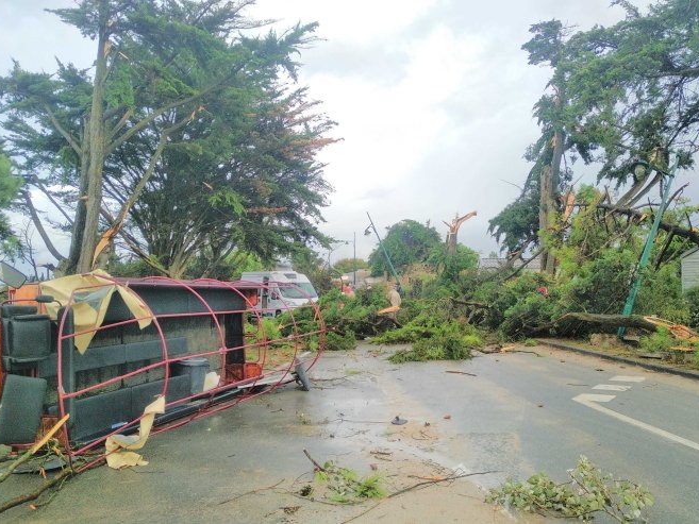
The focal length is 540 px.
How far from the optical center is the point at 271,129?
25497mm

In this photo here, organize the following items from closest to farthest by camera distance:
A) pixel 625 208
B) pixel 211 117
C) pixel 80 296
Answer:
1. pixel 80 296
2. pixel 625 208
3. pixel 211 117

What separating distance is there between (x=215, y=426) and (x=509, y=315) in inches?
429

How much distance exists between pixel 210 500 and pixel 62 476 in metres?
1.26

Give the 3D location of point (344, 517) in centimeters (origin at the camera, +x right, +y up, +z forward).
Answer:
(-4, -184, 390)

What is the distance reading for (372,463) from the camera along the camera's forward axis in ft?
16.7

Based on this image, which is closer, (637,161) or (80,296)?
(80,296)

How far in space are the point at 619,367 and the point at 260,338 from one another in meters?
7.36

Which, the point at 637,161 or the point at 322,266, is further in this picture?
the point at 322,266

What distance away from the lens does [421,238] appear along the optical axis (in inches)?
2231

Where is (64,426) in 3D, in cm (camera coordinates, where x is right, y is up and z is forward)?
(-262, -152, 504)

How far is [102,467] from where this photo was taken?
5289 millimetres

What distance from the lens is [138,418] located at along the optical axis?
599 cm

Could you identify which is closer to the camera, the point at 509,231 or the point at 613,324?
the point at 613,324

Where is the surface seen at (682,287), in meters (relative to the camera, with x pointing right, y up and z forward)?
(9.60, -0.74, 15.31)

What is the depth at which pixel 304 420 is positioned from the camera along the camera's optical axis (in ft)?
22.8

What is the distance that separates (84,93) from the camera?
18.1 m

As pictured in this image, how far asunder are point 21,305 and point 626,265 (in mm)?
13089

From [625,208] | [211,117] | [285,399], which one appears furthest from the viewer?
[211,117]

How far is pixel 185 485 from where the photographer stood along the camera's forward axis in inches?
185

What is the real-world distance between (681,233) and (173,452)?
1344cm

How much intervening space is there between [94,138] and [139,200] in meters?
5.68

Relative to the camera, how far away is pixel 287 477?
4786 mm
